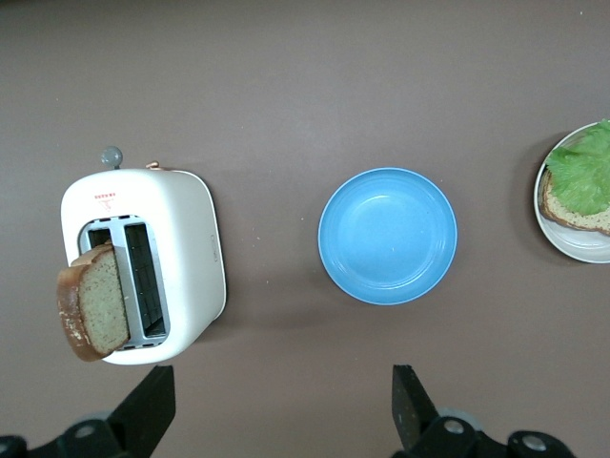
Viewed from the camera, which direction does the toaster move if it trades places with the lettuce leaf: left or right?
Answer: right
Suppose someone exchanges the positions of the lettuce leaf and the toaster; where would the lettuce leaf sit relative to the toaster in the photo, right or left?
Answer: left
